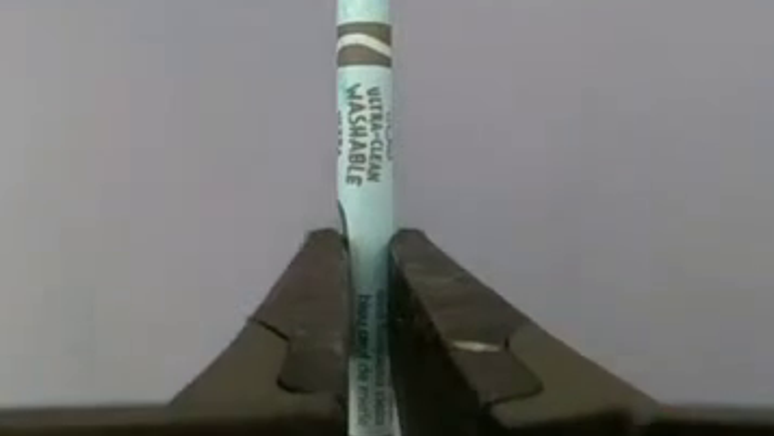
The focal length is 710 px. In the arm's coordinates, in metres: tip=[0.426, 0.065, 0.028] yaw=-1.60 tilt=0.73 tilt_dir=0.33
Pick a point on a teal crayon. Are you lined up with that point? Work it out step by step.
Teal crayon: pixel (363, 92)
Going straight down, the gripper lands at: (404, 295)
Offset right in the image ~ 0.002 m
Offset up in the image ~ 0.025 m
Image right, in the arm's axes = (cos(yaw), sin(yaw)) = (cos(-1.60), sin(-1.60)) = (-0.029, -1.000)
Image up, in the arm's axes = (-sin(yaw), cos(yaw)) = (1.000, -0.029)
Move = offset right * image right + offset up * image up = 0.002 * (-0.029, -1.000) + 0.025 * (1.000, -0.029) = (0.025, -0.003) m
Target = tip + move = (0.426, 0.065) + (0.025, -0.003) = (0.451, 0.062) m
Length of the move = sqrt(0.025**2 + (-0.003)**2) = 0.025 m
Lined up (within 0.02 m)? 0.025 >= 0.02, so no
